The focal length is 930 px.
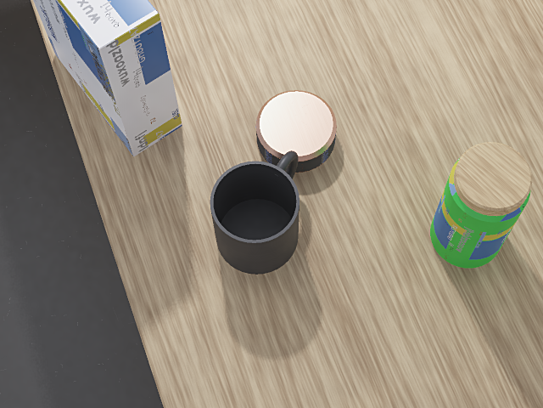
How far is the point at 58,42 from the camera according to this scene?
3.235 feet

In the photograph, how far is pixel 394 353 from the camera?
910 millimetres

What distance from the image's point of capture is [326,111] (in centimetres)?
98.0

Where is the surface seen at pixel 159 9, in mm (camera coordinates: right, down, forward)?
(-129, -224, 1077)

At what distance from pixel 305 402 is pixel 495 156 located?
293 millimetres

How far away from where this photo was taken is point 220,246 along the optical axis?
0.93 metres

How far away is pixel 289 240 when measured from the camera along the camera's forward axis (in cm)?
90.4

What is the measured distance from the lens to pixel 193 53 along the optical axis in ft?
3.45

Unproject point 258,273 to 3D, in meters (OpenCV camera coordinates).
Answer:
(-0.013, 0.070, 0.942)

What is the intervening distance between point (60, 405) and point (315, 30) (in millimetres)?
841

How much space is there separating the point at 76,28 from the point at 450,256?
0.42 metres

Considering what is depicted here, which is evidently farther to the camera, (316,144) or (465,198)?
(316,144)

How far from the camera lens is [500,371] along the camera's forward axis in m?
0.90

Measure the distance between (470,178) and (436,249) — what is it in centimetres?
13.8

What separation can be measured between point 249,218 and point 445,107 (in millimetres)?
252

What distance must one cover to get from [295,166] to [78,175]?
0.88 metres

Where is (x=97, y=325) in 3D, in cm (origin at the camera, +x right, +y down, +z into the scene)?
(-30.3, 21.0, 162.6)

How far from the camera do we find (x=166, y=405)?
89.3 centimetres

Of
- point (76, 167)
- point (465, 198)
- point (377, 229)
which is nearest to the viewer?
point (465, 198)

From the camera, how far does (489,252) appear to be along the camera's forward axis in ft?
2.96

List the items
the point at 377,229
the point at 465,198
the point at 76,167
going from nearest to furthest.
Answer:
the point at 465,198 < the point at 377,229 < the point at 76,167

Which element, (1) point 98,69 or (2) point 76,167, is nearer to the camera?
(1) point 98,69

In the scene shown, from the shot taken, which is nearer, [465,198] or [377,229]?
[465,198]
